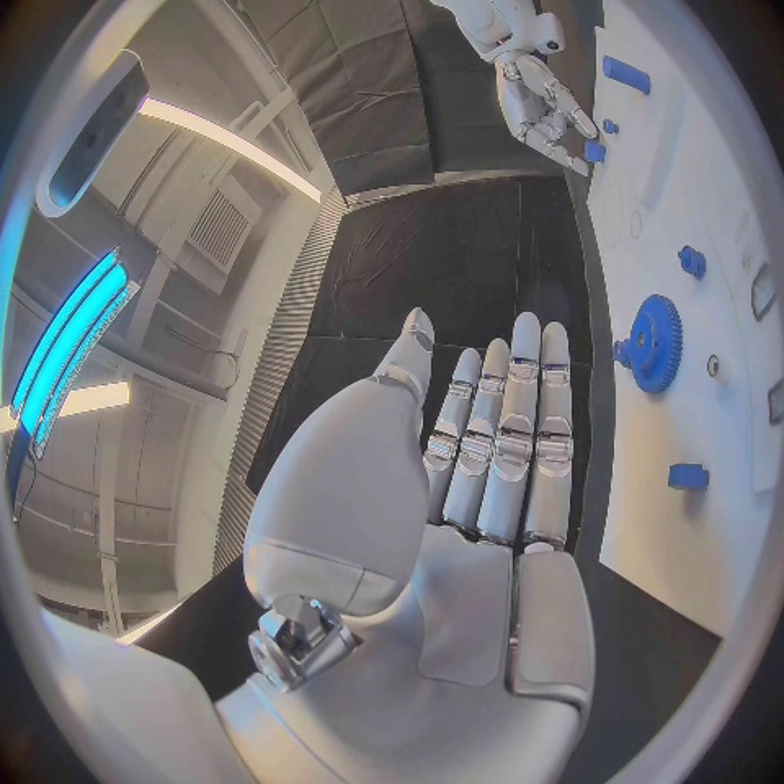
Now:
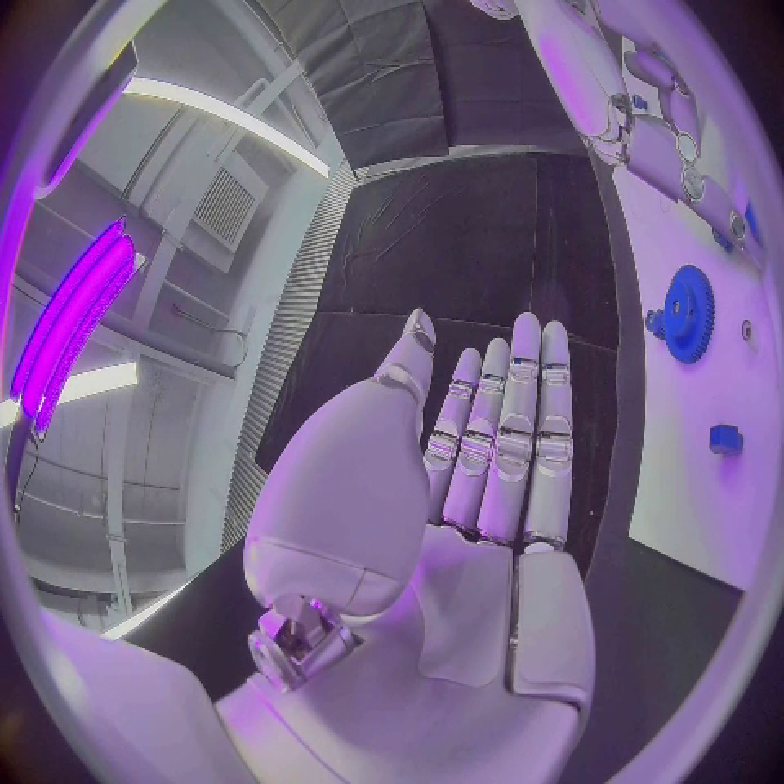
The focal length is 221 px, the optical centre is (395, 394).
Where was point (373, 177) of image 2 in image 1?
[363, 203]
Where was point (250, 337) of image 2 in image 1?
[242, 358]
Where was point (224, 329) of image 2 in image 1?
[216, 350]
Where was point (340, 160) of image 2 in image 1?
[331, 187]
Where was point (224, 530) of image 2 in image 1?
[215, 552]
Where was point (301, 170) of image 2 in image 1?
[293, 195]
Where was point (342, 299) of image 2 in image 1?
[332, 324]
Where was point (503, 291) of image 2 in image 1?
[488, 314]
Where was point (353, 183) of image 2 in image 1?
[343, 210]
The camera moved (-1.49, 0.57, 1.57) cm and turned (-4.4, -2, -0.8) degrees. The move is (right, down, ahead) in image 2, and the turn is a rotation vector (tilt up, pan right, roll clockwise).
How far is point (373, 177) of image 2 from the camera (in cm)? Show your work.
Match in image 1: (363, 203)
Lens distortion: too large to triangulate
Depth: about 113.5 cm
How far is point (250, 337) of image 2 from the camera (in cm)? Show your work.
Match in image 1: (242, 358)
Lens distortion: too large to triangulate
Depth: about 140.4 cm
